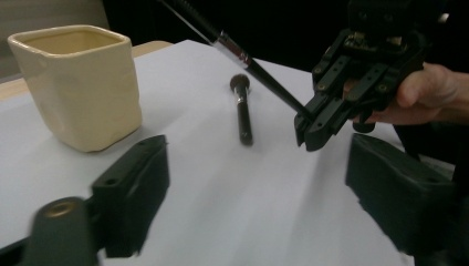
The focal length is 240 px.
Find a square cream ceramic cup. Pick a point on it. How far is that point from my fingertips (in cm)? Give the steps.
Where the fingertips would meet: at (256, 147), depth ≈ 11.2 cm
Square cream ceramic cup: at (75, 60), depth ≈ 19.6 cm
Forward = object depth − fingertip depth = 19.6 − 11.2 = 8.4 cm
Right of the fingertips ≈ -14.2 cm
Down from the fingertips ≈ -6.7 cm
Total distance = √(forward² + right² + down²) = √(8.4² + (-14.2)² + (-6.7)²) = 17.8 cm
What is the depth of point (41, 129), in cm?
28.1
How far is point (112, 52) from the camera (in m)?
0.222
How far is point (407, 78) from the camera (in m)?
0.188
